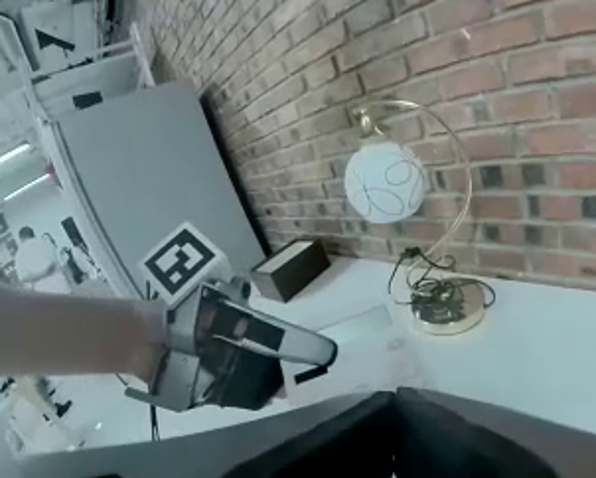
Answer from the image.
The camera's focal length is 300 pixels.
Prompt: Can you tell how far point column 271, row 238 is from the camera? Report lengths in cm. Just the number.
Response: 137.6

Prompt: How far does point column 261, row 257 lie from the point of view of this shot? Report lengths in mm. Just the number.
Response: 1339

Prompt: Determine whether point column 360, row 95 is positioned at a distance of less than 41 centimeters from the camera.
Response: nope

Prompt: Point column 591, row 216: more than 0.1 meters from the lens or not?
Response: yep

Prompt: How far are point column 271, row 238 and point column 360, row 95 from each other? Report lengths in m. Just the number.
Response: 0.854

